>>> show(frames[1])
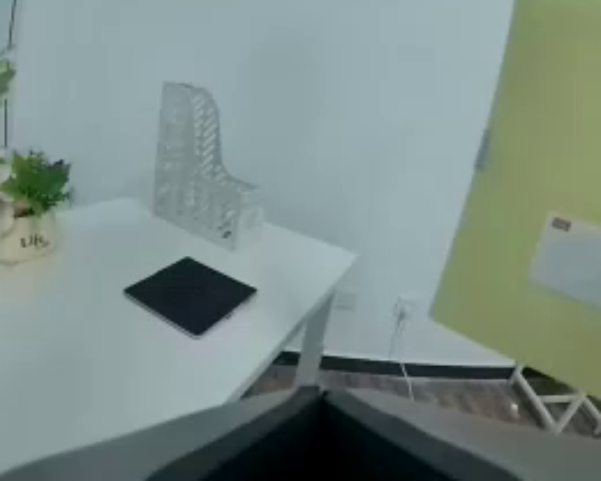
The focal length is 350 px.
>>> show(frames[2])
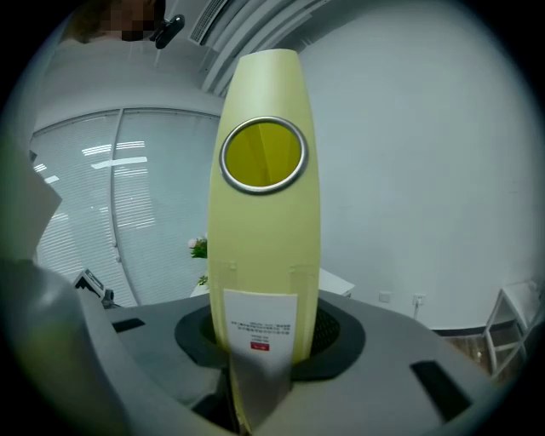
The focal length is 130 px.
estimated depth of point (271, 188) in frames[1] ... 117.9 centimetres.
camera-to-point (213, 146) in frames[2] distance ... 125.2 centimetres.
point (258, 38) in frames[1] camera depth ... 100.6 centimetres.
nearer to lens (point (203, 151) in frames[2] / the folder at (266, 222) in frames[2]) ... The folder at (266, 222) in frames[2].
